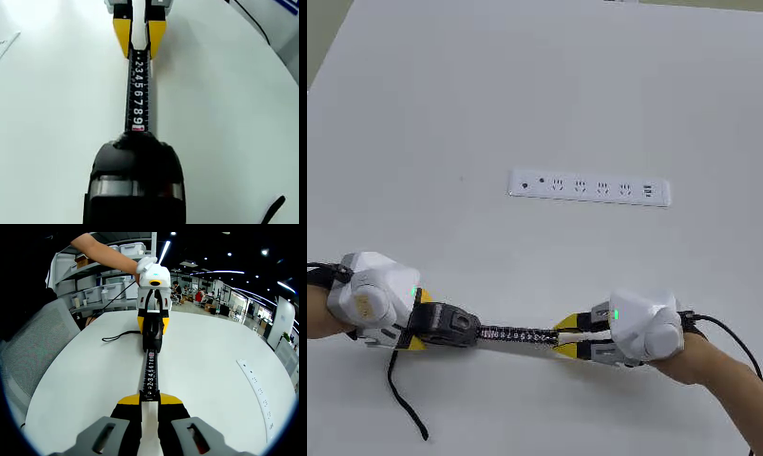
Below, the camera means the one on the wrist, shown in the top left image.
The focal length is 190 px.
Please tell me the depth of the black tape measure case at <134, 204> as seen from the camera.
~6.8 cm
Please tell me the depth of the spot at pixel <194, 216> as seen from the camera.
~13.8 cm
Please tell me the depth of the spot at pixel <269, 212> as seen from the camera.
~13.9 cm
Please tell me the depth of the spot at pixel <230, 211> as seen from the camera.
~14.3 cm
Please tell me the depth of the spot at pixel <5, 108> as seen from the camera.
~20.0 cm
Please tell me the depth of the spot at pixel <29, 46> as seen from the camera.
~29.7 cm
